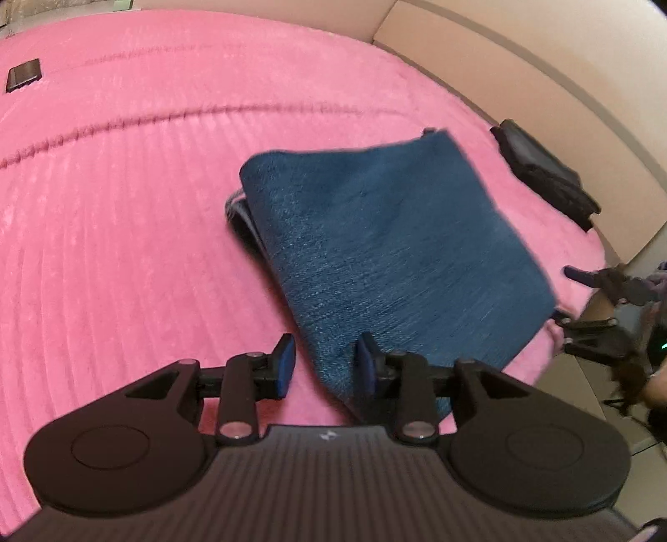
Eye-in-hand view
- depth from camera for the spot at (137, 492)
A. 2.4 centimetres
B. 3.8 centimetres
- B
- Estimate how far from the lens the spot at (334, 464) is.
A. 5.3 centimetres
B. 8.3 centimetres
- A
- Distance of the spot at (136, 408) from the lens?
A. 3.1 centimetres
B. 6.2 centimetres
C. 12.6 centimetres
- B
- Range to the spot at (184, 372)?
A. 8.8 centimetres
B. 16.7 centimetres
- A
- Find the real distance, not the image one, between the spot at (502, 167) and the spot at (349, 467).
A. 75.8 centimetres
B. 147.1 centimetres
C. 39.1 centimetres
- A
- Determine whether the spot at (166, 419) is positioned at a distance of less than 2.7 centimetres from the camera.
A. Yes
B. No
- B
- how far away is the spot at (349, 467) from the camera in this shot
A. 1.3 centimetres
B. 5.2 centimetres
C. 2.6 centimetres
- B
